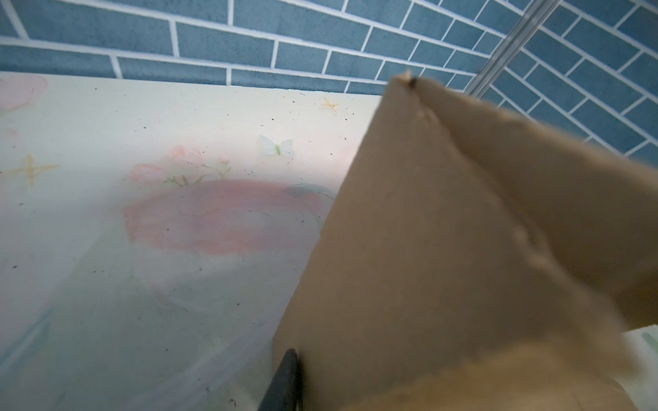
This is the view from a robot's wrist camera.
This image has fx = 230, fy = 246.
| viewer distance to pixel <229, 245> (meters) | 0.190 |
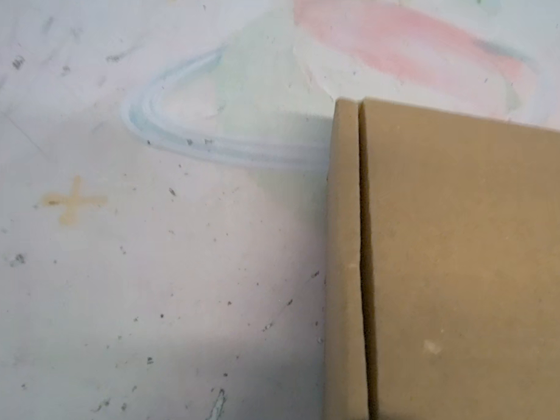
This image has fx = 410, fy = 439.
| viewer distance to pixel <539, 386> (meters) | 0.109 |
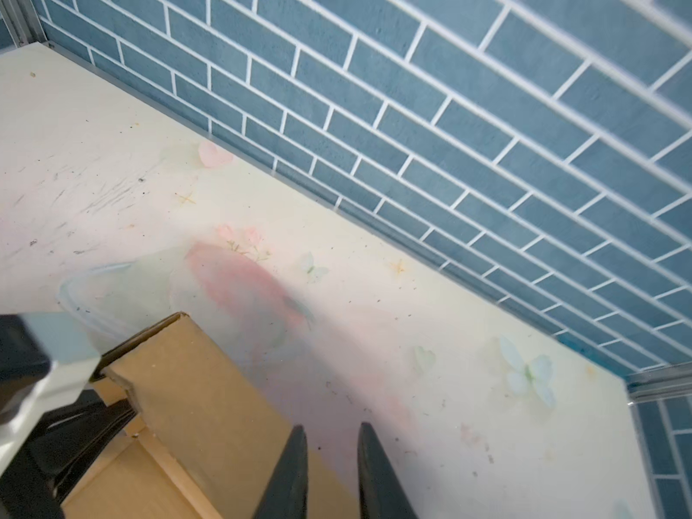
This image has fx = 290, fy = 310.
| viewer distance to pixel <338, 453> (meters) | 0.309 |
